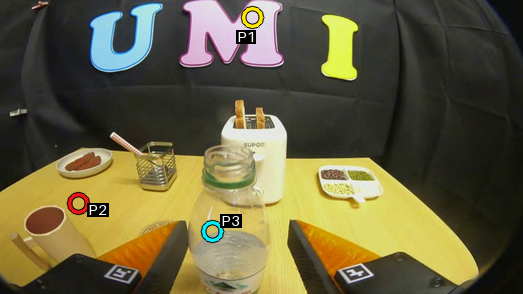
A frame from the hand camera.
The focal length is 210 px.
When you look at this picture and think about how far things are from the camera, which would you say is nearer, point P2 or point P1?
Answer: In the comparison between point P2 and point P1, the closer to the camera is point P2.
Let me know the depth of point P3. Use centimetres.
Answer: Along the camera's viewing axis, point P3 is 11.7 centimeters out.
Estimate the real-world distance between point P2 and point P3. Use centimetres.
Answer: Straight-line distance, point P2 to point P3: 41.4 centimeters.
